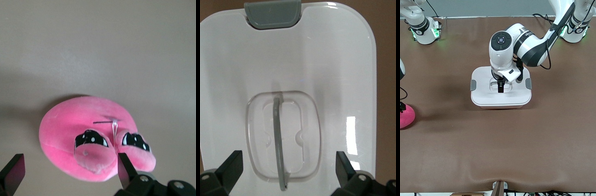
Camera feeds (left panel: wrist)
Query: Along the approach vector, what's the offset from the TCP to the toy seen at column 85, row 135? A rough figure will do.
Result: about 4 cm
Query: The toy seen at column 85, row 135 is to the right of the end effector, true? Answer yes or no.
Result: yes
